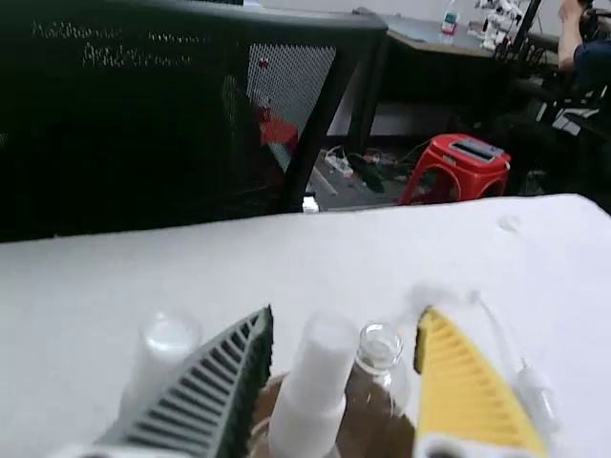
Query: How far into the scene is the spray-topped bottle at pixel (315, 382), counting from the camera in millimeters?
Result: roughly 139 mm
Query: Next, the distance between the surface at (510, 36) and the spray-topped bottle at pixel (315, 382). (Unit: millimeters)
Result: roughly 1856 mm
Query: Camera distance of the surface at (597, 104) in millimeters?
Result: roughly 1466 mm
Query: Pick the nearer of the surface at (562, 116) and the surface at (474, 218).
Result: the surface at (474, 218)
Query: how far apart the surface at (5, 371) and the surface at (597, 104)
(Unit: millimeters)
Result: roughly 1757 mm
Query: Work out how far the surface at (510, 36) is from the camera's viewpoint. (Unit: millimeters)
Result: roughly 1637 mm
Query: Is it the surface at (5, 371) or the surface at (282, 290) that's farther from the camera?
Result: the surface at (282, 290)
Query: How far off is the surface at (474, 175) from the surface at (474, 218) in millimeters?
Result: roughly 940 mm
